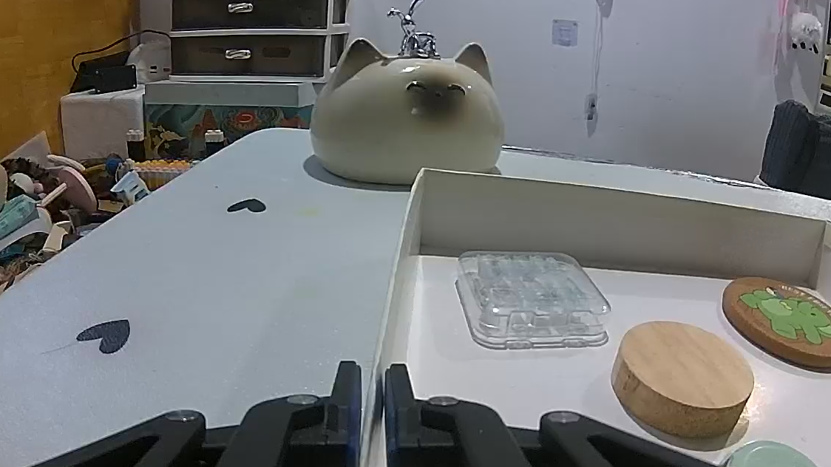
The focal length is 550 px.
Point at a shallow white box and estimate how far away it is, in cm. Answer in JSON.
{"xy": [665, 246], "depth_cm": 33.5}
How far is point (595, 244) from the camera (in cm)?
34.0
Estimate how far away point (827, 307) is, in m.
0.275
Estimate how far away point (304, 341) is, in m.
0.259
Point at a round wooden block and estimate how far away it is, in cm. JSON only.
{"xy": [682, 380], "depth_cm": 20.2}
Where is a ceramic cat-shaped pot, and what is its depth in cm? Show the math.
Location: (390, 116)
Endpoints: (314, 108), (501, 117)
Size in the image = √((501 - 314)² + (117 - 108)²) = 187 px
Actual size ≈ 16.6 cm
Distance from the camera = focal length × actual size / size in the image = 550 × 16.6 / 187 = 48.8 cm
